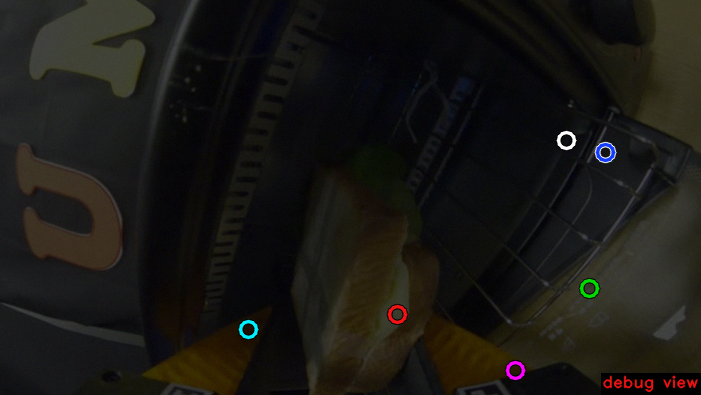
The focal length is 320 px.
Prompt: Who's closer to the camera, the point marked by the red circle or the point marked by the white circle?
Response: point marked by the red circle

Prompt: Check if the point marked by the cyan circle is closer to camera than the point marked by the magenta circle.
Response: No

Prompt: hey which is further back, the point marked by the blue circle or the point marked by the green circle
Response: point marked by the green circle

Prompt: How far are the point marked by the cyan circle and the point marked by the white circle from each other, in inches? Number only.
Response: 7.0

